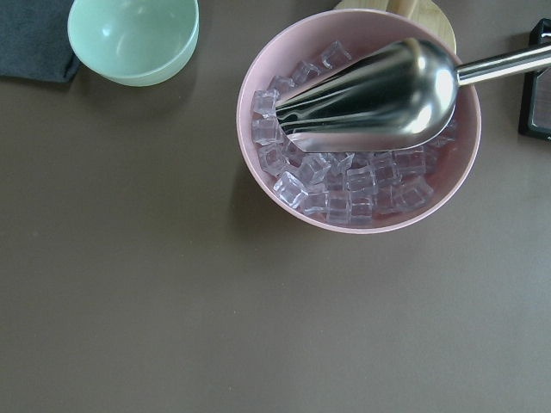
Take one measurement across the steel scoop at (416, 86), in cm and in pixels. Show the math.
Real size ≈ 8.1 cm
Edges: (396, 42), (438, 133)
Size in the image = sqrt((438 - 396)^2 + (133 - 42)^2) = 100 px
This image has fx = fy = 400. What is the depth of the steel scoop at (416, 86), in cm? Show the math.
Depth = focal length * real size / size in the image = 400 * 8.1 / 100 = 32.4 cm
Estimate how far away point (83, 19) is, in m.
0.412
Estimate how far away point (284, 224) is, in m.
0.405
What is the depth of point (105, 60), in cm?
42.4
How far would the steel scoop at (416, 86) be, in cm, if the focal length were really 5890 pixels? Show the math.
Depth = focal length * real size / size in the image = 5890 * 8.1 / 100 = 477.1 cm
